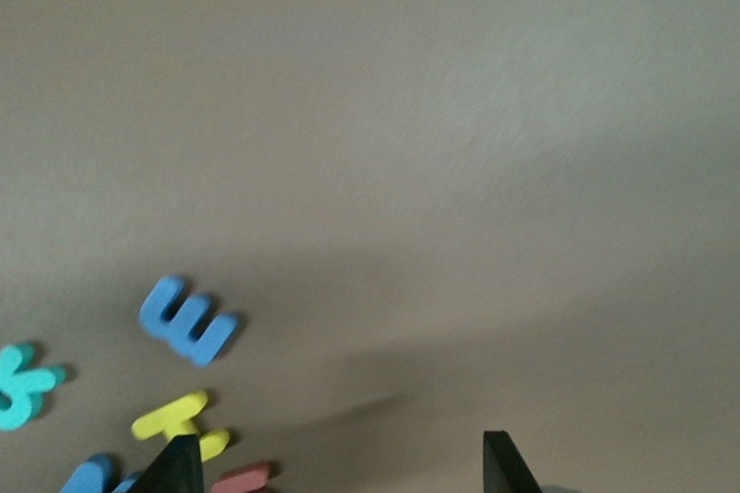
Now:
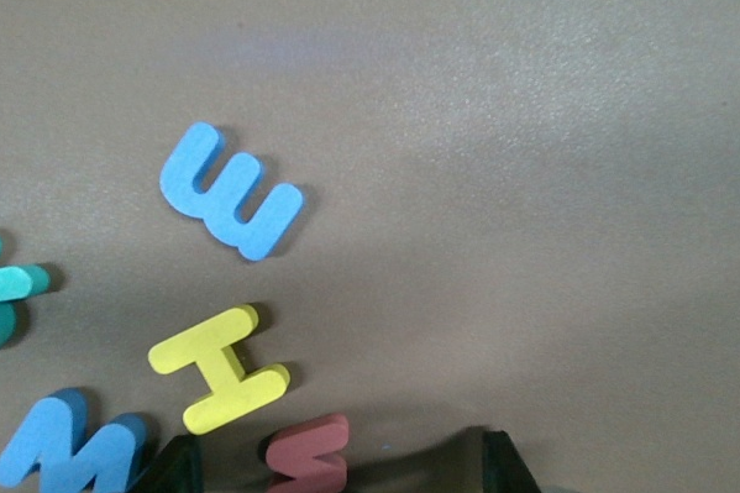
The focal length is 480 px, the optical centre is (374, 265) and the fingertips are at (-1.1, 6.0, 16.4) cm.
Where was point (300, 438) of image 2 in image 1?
[235, 479]
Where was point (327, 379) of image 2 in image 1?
[255, 439]
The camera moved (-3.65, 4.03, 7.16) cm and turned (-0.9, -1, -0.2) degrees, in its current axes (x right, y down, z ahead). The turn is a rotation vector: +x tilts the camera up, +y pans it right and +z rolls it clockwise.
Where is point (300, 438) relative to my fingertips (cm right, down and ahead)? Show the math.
Match in image 1: (235, 479)
Lens distortion: small
With the camera's turn undone = (235, 479) rotated by (0.9, 1, 0.2) degrees = (244, 469)
Disparity in x = 244 − 300 = -56 px
Pixels from centre = 244 − 374 = -130 px
Depth = (focal length × move right − pixels from centre × move ahead) / disparity = (480 × (-3.65) − (-130) × 7.16) / (-56) = (-1752 − (-930.8)) / (-56) = -821.2 / (-56) = 14.7 cm
Right of the camera = (x − centre x) × depth / focal length = (300 − 374) × 14.7 / 480 = -2.3 cm
Down from the camera = (y − centre y) × depth / focal length = (438 − 265) × 14.7 / 480 = 5.3 cm
From the fingertips = (right, down, depth) − fingertips = (-2.3, 5.3, 14.7) − (-1.1, 6.0, 16.4) = (-1.2, -0.7, -1.7) cm
If I closed now, would that point be between the fingertips? yes
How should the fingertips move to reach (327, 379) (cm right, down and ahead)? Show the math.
Match in image 1: (255, 439)
Lens distortion: small
With the camera's turn undone = (255, 439) rotated by (0.9, 1, 0.2) degrees = (264, 429)
Disparity in x = 264 − 327 = -63 px
Pixels from centre = 264 − 374 = -110 px
Depth = (focal length × move right − pixels from centre × move ahead) / disparity = (480 × (-3.65) − (-110) × 7.16) / (-63) = (-1752 − (-787.6)) / (-63) = -964.4 / (-63) = 15.3 cm
Right of the camera = (x − centre x) × depth / focal length = (327 − 374) × 15.3 / 480 = -1.5 cm
Down from the camera = (y − centre y) × depth / focal length = (379 − 265) × 15.3 / 480 = 3.6 cm
From the fingertips = (right, down, depth) − fingertips = (-1.5, 3.6, 15.3) − (-1.1, 6.0, 16.4) = (-0.4, -2.4, -1.1) cm
If I closed now, would that point be between the fingertips? no
